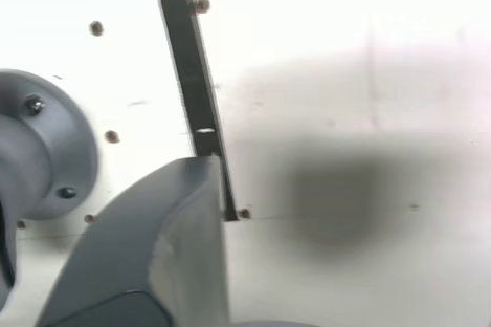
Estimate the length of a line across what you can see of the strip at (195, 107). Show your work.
Physical size ~ 1.9 cm
Opposite edges: (185, 110), (215, 103)
Size in pixels = sqrt((215 - 185)**2 + (110 - 103)**2) = 31 px
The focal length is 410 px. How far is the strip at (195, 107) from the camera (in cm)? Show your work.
Depth = focal length * physical size / size in pixels = 410 * 1.9 / 31 = 25.1 cm
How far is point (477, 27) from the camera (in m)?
0.214
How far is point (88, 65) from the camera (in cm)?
24.9
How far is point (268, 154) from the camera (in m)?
0.262
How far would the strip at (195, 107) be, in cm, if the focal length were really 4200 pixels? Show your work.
Depth = focal length * physical size / size in pixels = 4200 * 1.9 / 31 = 257.4 cm
